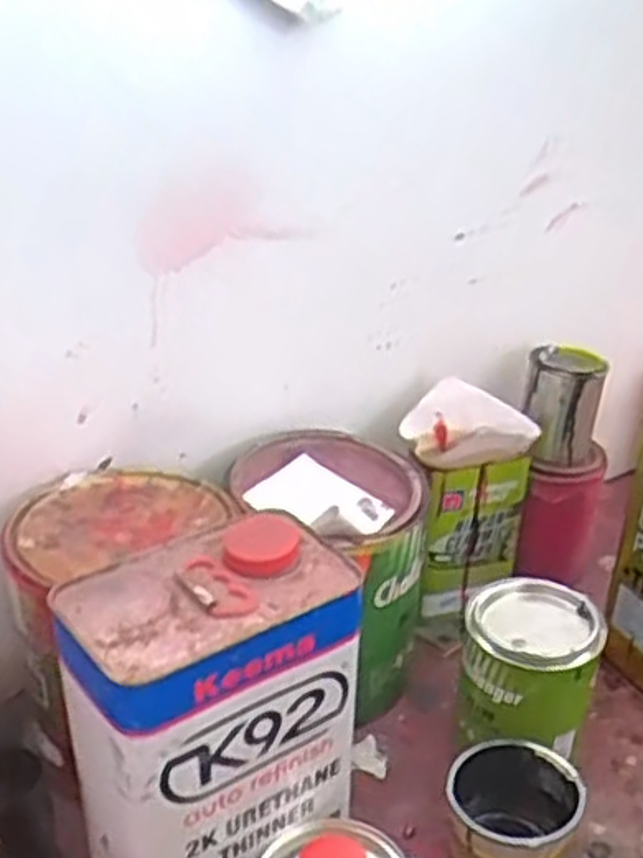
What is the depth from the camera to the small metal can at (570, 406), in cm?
95.5
